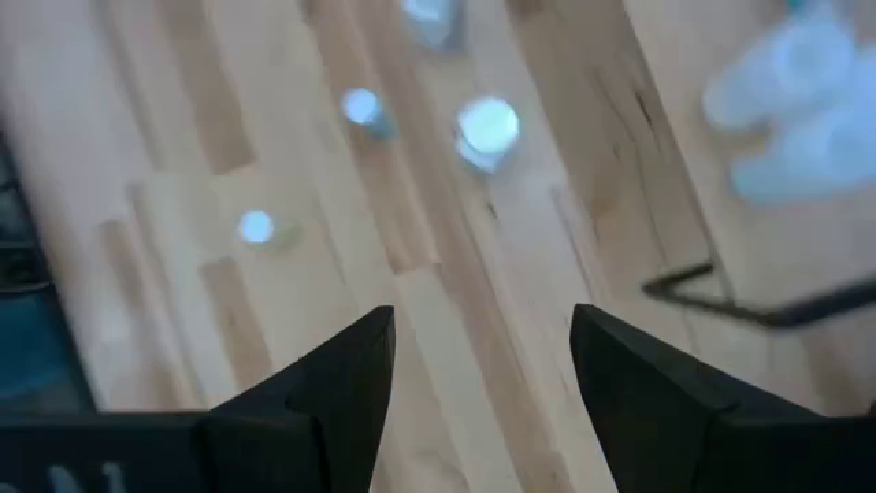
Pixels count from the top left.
(1) Find: distance between gripper tips and the white cap at (256, 223). In centimetres, please. Digits only.
Solution: 29.3
(2) Find: distance between gripper tips and the white bottle at (789, 74). In centimetres, please. Digits only.
Solution: 18.8
